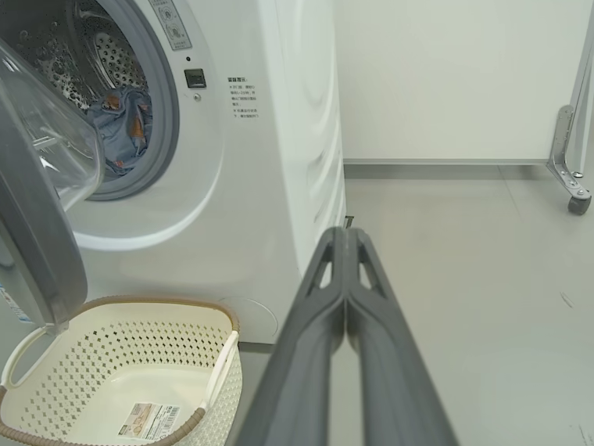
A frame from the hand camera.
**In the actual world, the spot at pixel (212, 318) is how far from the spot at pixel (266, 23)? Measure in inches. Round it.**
16 in

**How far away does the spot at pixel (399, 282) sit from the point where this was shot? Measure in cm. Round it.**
79 cm

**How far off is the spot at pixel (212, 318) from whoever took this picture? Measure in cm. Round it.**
60 cm

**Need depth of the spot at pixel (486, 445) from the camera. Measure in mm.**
508 mm

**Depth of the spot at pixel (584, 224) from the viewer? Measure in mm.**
868 mm

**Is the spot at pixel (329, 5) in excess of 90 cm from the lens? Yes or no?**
no

